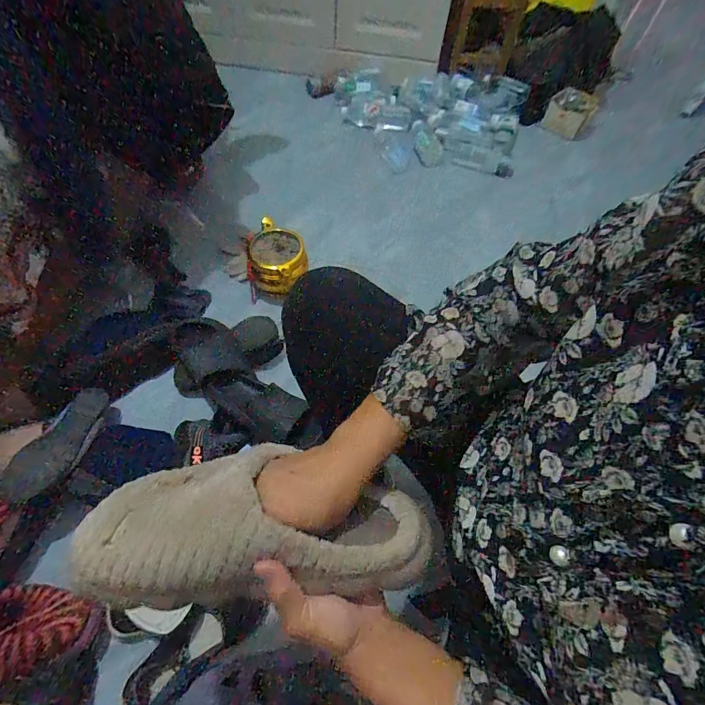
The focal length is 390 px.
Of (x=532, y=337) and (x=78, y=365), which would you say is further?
(x=78, y=365)

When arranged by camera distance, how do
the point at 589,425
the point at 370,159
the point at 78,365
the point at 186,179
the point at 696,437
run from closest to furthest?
the point at 696,437 → the point at 589,425 → the point at 78,365 → the point at 186,179 → the point at 370,159

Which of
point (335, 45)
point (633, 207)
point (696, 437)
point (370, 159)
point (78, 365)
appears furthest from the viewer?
point (335, 45)

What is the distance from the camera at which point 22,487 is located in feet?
1.951

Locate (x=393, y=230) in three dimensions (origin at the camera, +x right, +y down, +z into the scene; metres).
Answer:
(0.117, -0.352, 1.125)

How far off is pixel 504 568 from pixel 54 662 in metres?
0.667

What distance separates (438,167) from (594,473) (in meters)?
1.241

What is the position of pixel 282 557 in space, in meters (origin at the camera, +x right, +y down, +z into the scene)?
(-0.049, 0.142, 0.267)

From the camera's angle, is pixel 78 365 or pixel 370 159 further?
pixel 370 159

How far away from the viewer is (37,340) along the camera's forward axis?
64.5 centimetres

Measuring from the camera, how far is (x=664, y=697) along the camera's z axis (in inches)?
7.10

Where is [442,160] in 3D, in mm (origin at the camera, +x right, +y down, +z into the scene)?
(291, -628, 1281)

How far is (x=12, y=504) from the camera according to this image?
582 mm

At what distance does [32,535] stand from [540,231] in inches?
53.68

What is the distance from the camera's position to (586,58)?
1.473m

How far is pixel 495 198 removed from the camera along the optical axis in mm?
1182

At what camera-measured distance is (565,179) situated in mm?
1223

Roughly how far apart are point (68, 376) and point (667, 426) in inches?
33.06

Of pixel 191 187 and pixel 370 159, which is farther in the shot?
pixel 370 159

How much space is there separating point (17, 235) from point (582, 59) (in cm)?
184.9

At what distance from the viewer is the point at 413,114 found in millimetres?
1348

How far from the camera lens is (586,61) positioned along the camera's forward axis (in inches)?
58.49

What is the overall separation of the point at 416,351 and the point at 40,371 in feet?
2.211
